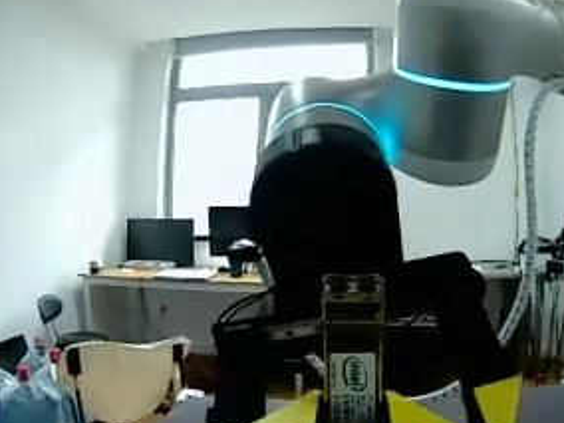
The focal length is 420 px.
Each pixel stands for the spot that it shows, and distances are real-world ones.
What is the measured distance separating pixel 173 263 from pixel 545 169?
113.92 inches

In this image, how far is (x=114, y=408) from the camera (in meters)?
1.27

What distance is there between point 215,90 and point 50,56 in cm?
143.3

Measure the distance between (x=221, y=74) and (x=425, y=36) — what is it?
3282 mm

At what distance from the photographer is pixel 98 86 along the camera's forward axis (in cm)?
285.4

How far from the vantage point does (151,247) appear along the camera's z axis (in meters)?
3.16

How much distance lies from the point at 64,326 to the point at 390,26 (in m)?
3.19

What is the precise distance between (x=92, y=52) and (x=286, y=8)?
4.809ft

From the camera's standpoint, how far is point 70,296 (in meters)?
2.55

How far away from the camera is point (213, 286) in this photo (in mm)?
2382

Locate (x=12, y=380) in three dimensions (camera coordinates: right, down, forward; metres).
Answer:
(-1.211, 0.690, 1.441)

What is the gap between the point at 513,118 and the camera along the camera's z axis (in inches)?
109.66

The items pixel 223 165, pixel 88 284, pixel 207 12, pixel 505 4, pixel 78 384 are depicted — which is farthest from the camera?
pixel 223 165

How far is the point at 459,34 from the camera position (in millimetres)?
266

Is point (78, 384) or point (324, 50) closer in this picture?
point (78, 384)

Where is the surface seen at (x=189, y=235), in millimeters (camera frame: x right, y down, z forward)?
(-696, 171, 3086)

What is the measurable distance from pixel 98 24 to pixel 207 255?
2.00 metres

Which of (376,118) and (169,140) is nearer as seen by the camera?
(376,118)

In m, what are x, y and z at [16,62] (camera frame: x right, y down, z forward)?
(-1.602, -0.883, 2.002)

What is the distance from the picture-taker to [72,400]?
57.33 inches

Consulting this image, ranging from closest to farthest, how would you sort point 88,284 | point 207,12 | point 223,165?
point 88,284 < point 207,12 < point 223,165

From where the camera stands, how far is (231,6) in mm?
2762

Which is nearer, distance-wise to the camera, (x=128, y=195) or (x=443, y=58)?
(x=443, y=58)
